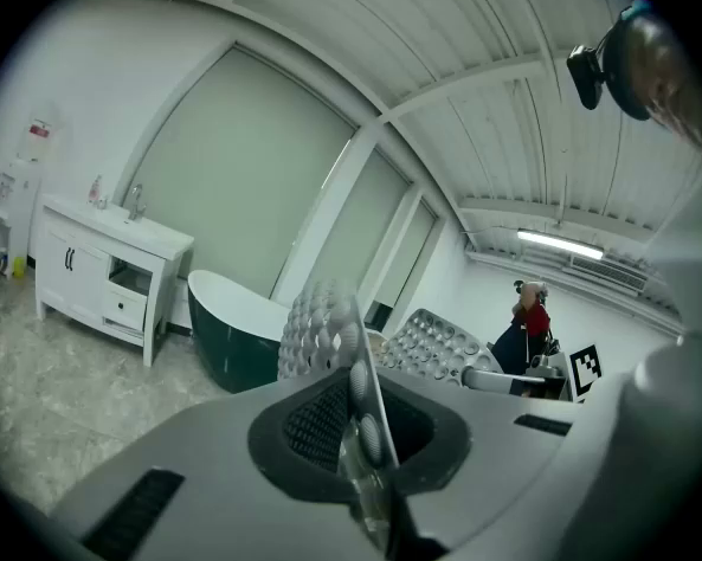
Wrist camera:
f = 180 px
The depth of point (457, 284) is 352.4 cm.
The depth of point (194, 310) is 76.5 cm.
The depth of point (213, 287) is 114.8 cm.
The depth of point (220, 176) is 114.9 cm.
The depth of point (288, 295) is 165.7 cm.
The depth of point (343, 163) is 155.4 cm.
